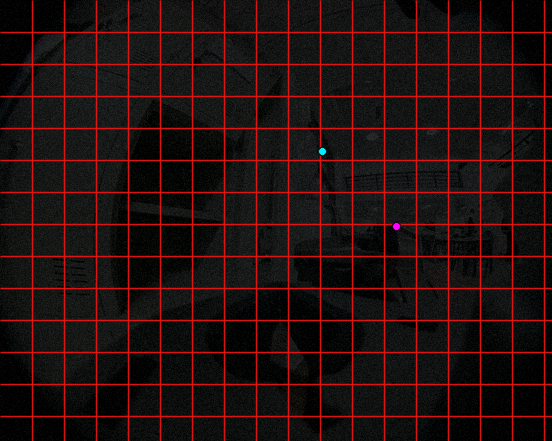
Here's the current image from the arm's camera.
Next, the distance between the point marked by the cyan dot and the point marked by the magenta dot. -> 488 centimetres.
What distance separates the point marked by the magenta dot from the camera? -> 11 centimetres.
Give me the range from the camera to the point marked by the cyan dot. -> 408 centimetres.
